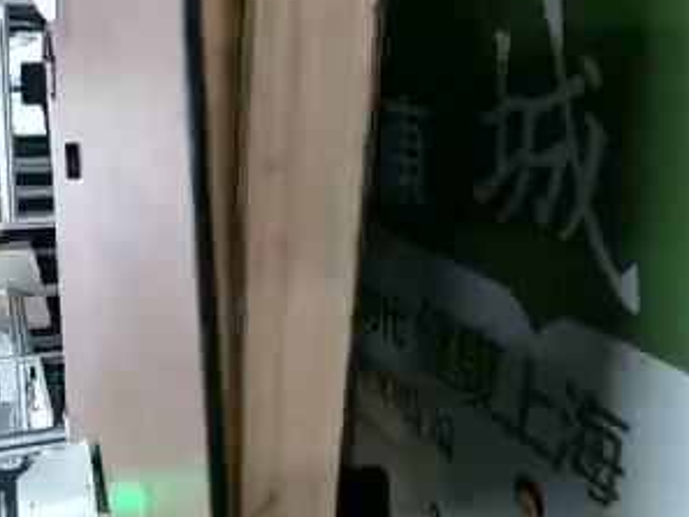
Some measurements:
What's the camera's distance to the thicker green-and-white book at [592, 93]?
Options: 20 cm | 14 cm
Answer: 14 cm
What's the camera's distance to the spot at [499, 5]?
Options: 16 cm | 25 cm
Answer: 16 cm
What's the camera's distance to the spot at [237, 511]?
Options: 5 cm | 21 cm | 2 cm | 10 cm
Answer: 10 cm
What's the camera's distance to the spot at [474, 172]?
Options: 74 cm | 17 cm | 151 cm | 36 cm
Answer: 17 cm
What's the camera's distance to the spot at [541, 10]?
Options: 6 cm | 15 cm | 10 cm
Answer: 15 cm
What's the camera's distance to the spot at [453, 149]?
Options: 34 cm | 10 cm | 18 cm
Answer: 18 cm
What's the camera depth reading for the spot at [430, 413]?
Options: 146 cm | 20 cm | 75 cm | 39 cm
Answer: 20 cm
Not the pixel distance, the real one: how far is the spot at [453, 149] from the thicker green-and-white book at [592, 93]?
Options: 11 cm | 5 cm | 3 cm | 7 cm
Answer: 5 cm
